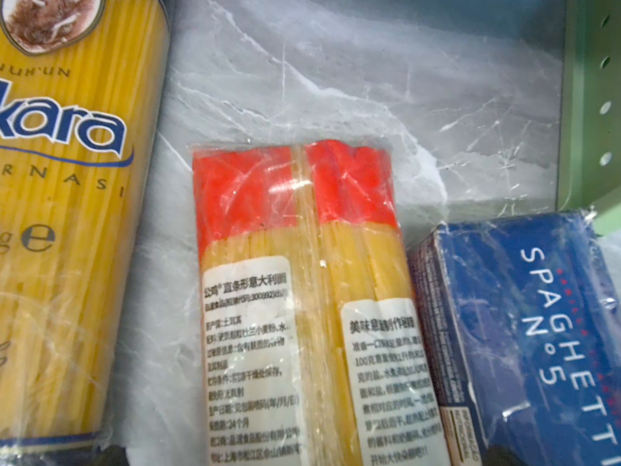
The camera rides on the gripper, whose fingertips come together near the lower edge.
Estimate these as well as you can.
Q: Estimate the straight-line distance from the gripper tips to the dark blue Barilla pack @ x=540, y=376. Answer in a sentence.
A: From the fingertips, the distance to the dark blue Barilla pack comes to 3.1 inches.
